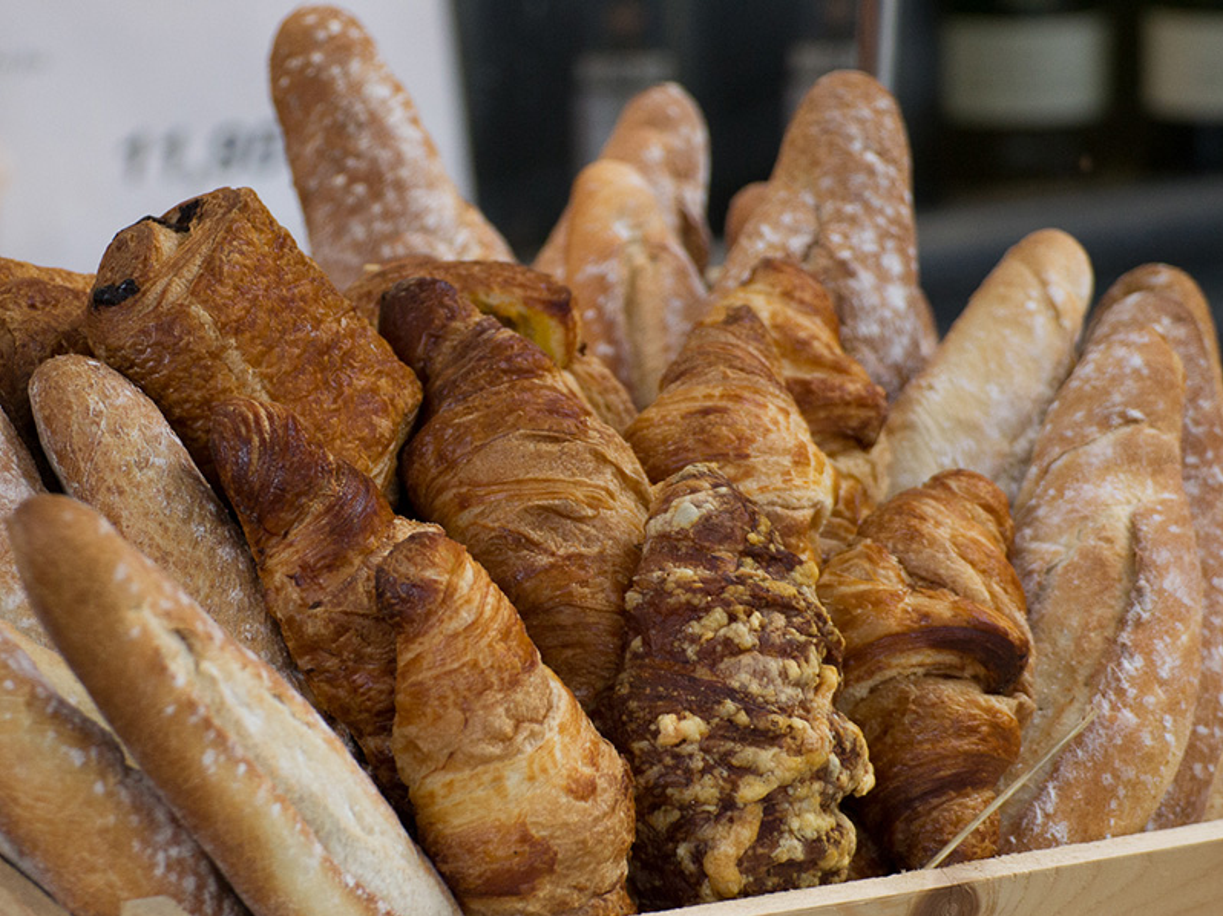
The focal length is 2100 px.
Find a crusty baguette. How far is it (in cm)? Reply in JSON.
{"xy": [1108, 588], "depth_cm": 82.7}
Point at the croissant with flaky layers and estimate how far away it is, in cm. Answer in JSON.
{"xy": [730, 706], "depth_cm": 68.6}
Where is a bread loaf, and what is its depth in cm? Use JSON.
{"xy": [14, 752], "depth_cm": 61.9}
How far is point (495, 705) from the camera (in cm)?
66.0
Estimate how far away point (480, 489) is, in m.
0.731
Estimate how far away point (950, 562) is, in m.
0.777
